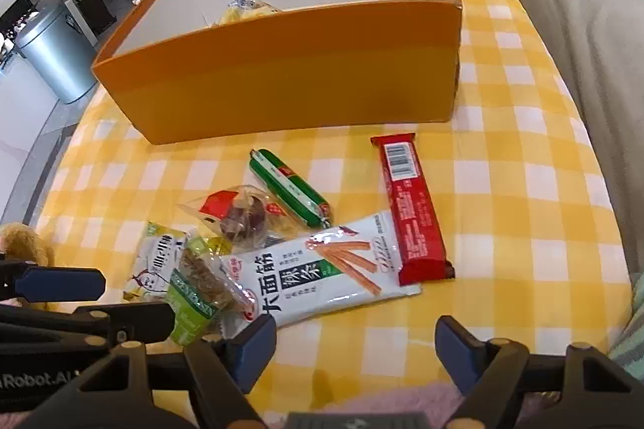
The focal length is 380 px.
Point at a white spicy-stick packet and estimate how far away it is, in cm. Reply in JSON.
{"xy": [341, 267], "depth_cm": 24.1}
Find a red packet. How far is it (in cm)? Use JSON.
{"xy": [422, 247], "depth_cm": 23.0}
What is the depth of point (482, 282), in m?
0.234
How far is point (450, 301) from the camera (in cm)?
23.1
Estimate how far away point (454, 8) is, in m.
0.196
